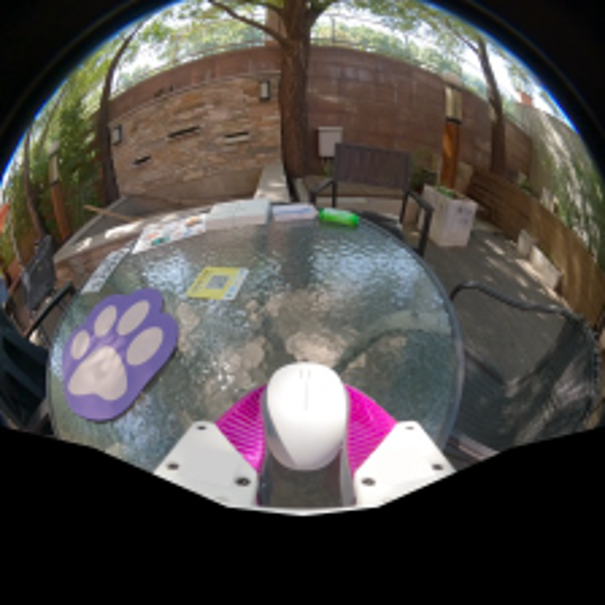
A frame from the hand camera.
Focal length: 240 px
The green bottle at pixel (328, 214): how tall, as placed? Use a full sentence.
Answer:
The green bottle at pixel (328, 214) stands 2.5 cm high.
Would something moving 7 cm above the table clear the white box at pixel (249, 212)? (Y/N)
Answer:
Y
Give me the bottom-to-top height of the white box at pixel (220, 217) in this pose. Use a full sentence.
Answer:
The white box at pixel (220, 217) stands 3.0 cm high.
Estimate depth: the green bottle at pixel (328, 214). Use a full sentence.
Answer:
From where the picture was taken, the green bottle at pixel (328, 214) is about 53.4 cm away.
